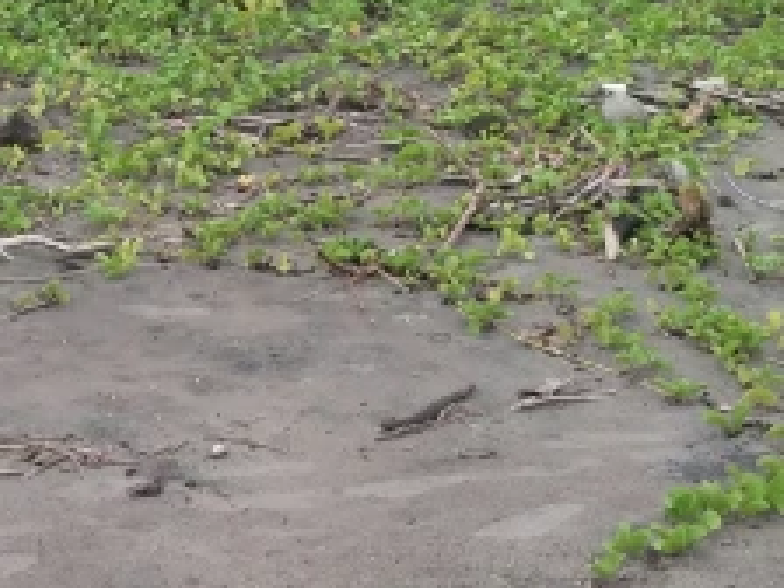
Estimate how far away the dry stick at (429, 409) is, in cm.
366.0
